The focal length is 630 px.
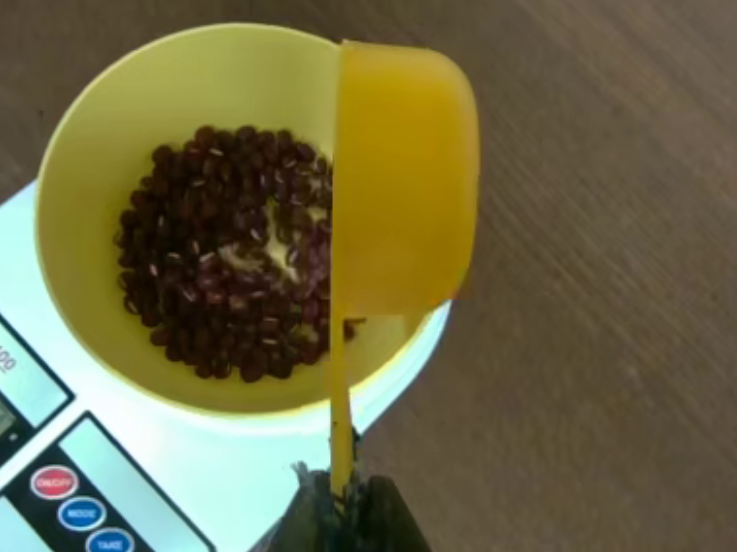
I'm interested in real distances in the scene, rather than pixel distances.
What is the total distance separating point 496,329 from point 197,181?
0.141 meters

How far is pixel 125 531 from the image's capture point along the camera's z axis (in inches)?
8.32

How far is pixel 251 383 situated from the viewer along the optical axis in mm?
207

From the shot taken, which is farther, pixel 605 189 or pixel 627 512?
pixel 605 189

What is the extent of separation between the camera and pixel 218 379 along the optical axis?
0.204 m

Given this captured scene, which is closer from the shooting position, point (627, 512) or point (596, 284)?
point (627, 512)

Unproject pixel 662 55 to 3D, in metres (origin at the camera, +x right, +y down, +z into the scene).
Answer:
(0.155, -0.116, 0.333)

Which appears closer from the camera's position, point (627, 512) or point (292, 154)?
point (292, 154)

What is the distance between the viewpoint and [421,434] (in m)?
0.258

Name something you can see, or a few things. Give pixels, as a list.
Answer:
- yellow scoop (403, 172)

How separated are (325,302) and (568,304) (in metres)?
0.124

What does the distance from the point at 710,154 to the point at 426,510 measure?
22.8 cm

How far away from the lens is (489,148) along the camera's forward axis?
0.980 ft

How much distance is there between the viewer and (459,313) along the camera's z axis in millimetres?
275

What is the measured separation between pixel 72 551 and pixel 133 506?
0.024 m

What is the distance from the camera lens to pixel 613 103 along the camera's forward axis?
0.319 meters

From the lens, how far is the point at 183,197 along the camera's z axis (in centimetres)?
21.6

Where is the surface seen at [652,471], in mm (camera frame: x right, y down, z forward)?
(123, 84, 273)
